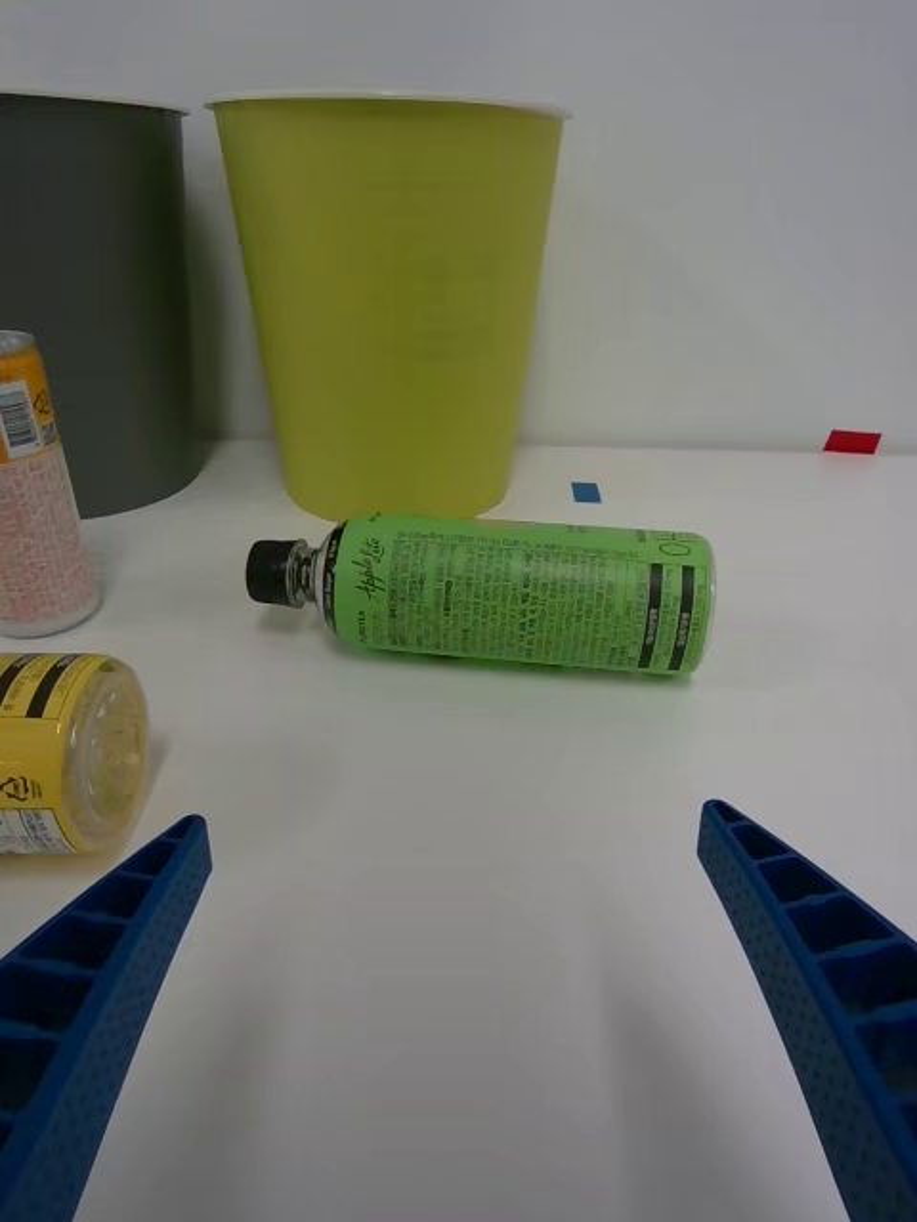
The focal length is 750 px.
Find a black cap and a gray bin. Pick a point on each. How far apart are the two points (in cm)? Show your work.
Black cap: at (268, 569), depth ≈ 34.3 cm
Gray bin: at (90, 222), depth ≈ 40.2 cm
Difference across the image ≈ 22.3 cm
Depth difference = 40.2 - 34.3 = 5.9 cm
Distance = √(difference across the image² + depth difference²) = √(22.3² + 5.9²) = 23.1 cm
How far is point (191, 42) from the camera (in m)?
0.48
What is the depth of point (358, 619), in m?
0.33
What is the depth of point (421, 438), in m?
0.45
